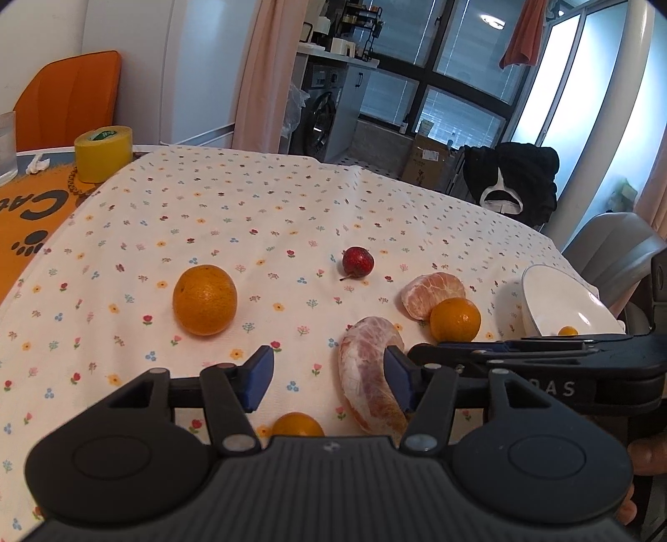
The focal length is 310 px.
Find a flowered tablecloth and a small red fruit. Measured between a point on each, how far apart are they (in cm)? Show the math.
Flowered tablecloth: pixel (250, 200), depth ~ 30.8 cm
Small red fruit: pixel (357, 259), depth ~ 24.3 cm
Difference in the image plane ~ 12.3 cm
Depth difference = 30.8 - 24.3 = 6.5 cm
Total distance = sqrt(difference in the image plane**2 + depth difference**2) = sqrt(12.3**2 + 6.5**2) = 13.9 cm
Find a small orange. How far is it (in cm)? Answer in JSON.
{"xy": [298, 424], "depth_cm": 13.4}
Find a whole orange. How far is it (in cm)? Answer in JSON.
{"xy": [205, 300], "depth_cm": 16.1}
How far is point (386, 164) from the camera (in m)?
2.605
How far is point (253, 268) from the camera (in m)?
0.232
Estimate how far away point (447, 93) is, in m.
2.177
